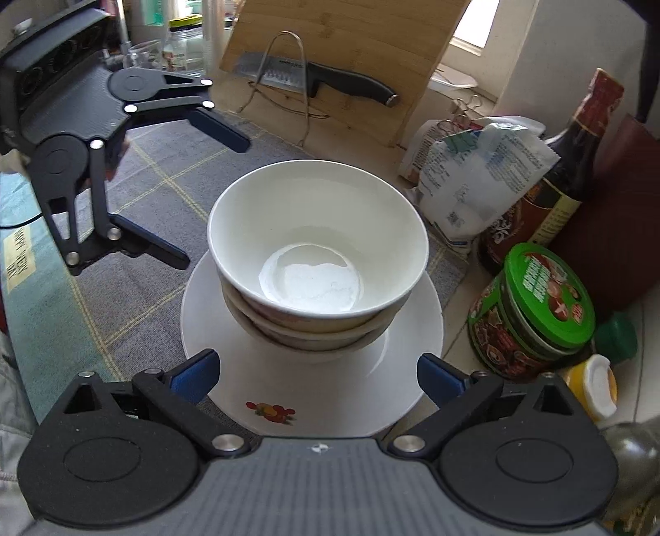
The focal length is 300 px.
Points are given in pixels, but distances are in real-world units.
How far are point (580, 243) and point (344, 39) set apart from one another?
34.6 cm

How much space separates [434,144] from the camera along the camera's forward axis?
0.932ft

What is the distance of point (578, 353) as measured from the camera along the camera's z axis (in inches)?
6.88

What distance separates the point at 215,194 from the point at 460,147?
0.868 feet

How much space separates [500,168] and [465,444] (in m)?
0.258

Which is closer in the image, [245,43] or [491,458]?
[491,458]

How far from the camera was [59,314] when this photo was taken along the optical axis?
0.218 m

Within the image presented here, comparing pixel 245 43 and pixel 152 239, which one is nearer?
pixel 152 239

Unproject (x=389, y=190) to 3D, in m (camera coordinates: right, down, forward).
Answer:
(0.042, -0.055, 0.172)

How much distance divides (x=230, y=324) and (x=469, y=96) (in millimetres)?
420

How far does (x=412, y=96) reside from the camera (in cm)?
27.4

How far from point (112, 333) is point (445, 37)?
1.423 ft

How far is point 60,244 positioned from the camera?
11.6 cm

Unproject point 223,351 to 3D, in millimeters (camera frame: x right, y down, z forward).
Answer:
(-64, 46, 196)

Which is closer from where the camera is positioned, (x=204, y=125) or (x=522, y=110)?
(x=204, y=125)

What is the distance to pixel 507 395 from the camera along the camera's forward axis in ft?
0.242

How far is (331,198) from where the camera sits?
0.604 feet

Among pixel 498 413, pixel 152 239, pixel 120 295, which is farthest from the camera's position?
pixel 120 295

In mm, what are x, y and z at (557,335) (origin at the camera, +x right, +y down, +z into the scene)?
(168, 37, 166)

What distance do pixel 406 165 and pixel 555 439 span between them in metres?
0.360

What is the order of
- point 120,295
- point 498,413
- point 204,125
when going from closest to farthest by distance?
point 498,413 < point 204,125 < point 120,295

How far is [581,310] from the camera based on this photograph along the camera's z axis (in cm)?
18.4

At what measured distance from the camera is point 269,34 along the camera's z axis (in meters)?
0.340
